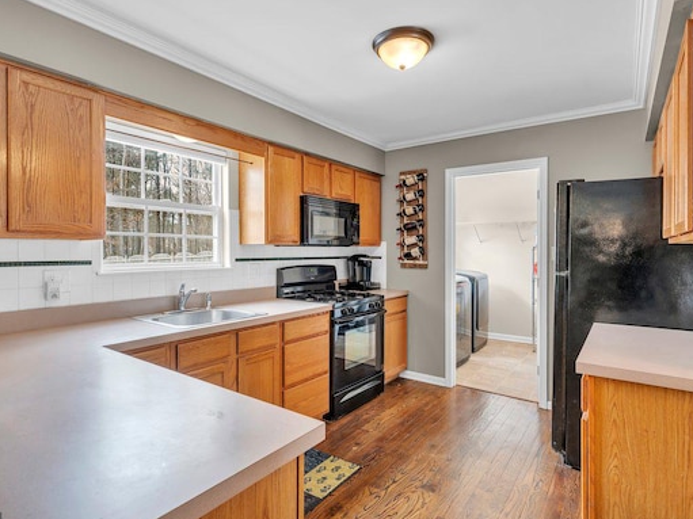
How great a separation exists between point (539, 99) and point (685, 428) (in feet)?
7.91

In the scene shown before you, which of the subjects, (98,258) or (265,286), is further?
(265,286)

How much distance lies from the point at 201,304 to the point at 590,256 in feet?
8.23

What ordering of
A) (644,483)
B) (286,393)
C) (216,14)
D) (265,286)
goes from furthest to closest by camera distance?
(265,286), (286,393), (216,14), (644,483)

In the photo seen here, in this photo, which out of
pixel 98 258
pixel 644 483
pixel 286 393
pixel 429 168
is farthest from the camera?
pixel 429 168

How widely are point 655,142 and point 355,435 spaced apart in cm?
292

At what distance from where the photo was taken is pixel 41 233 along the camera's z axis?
188 centimetres

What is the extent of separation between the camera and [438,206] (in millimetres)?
3981

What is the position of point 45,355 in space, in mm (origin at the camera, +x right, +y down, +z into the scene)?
(-1194, 380, 1596)

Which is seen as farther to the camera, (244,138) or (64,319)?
(244,138)

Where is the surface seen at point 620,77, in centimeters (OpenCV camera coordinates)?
(178, -118, 264)

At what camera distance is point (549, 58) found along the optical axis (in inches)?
94.5

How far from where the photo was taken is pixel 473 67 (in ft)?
8.19

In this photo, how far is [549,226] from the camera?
3.37m

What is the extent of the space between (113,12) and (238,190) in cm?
144

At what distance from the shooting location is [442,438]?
287cm

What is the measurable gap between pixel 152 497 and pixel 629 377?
1579mm

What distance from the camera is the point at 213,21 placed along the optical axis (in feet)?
6.58

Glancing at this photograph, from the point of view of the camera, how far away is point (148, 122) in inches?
89.9

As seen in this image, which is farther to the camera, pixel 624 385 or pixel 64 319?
pixel 64 319

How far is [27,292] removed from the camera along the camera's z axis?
206 centimetres

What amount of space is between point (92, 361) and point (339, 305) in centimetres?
189

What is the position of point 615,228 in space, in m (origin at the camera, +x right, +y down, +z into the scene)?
(1.50, -0.18, 2.29)
